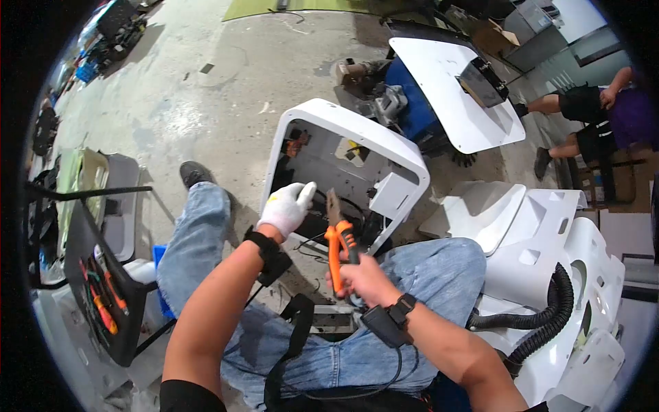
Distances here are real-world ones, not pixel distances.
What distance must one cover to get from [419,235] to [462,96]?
56.1 centimetres

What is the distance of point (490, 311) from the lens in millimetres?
471

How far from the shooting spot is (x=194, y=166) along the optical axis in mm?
604

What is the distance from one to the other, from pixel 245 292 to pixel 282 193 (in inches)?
6.91

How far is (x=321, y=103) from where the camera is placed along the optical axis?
18.88 inches

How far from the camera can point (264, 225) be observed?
32.6 cm

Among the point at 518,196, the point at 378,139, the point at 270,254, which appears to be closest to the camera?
the point at 270,254

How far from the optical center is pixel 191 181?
0.584 m

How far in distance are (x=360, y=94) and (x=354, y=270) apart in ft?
1.845

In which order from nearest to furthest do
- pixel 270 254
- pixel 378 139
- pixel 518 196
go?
pixel 270 254, pixel 378 139, pixel 518 196

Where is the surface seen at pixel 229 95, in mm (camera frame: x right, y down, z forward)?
(-483, -513, 687)

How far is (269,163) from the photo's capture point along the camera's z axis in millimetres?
477

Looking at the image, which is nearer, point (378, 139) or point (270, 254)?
point (270, 254)

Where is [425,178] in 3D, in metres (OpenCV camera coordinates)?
(0.177, -0.084, 0.439)

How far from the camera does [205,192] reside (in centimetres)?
54.2

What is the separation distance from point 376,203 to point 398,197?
5.8 cm

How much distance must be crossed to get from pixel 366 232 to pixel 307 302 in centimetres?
31.7

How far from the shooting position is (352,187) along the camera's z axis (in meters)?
0.673

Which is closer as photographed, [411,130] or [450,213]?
[411,130]

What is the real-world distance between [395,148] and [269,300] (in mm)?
664

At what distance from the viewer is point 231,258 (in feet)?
0.878

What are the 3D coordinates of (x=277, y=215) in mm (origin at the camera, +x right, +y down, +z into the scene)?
(-109, -3, 332)
